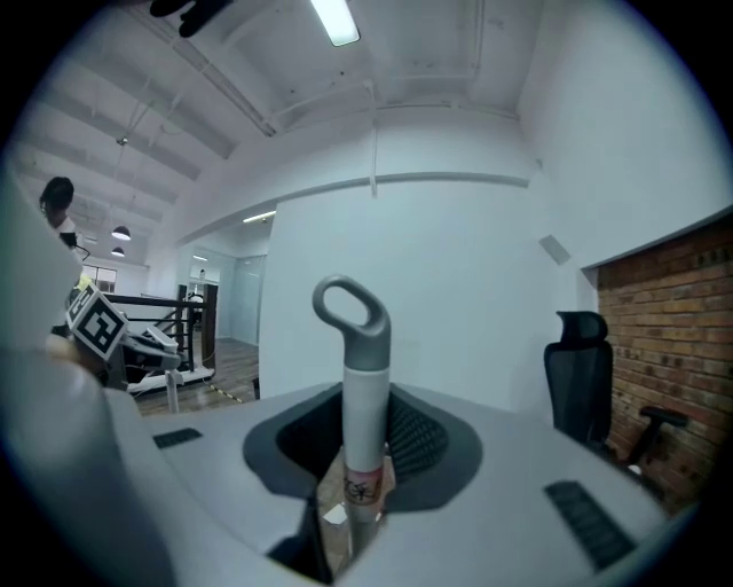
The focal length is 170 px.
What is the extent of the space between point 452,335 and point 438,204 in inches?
35.77

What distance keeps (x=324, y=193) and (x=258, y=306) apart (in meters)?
3.520

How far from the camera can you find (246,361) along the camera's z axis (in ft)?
8.526

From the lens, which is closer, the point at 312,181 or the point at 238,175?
the point at 312,181

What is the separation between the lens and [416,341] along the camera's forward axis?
1.059 meters

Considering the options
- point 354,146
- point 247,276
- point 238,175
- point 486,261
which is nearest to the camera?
point 486,261

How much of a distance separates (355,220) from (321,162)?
0.785 meters

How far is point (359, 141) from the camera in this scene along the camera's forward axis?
1.310 metres

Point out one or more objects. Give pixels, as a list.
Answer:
- white broom handle [363, 413]

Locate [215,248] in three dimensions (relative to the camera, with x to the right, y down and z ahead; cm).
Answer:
(-381.1, -116.4, 344.2)

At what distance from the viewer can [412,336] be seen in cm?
106.7

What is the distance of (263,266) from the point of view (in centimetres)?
384.6

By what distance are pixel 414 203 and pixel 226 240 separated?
188.78 inches

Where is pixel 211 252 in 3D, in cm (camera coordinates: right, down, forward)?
(-395.9, -105.8, 343.3)

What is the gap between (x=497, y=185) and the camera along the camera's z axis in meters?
1.006

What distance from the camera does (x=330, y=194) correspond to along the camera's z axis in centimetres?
135.5

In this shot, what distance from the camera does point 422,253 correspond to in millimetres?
1108

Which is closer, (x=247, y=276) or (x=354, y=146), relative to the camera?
(x=354, y=146)
